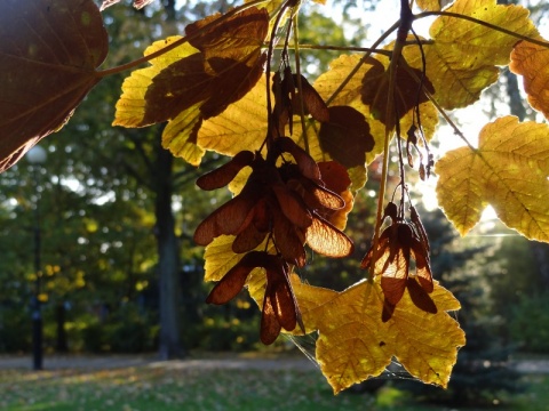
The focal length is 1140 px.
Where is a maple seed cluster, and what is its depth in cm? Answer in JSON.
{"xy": [277, 224], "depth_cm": 57.9}
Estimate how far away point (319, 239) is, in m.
0.59
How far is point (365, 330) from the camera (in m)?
0.70
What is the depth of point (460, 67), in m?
0.80
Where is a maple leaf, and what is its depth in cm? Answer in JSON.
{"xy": [375, 337], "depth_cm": 70.4}
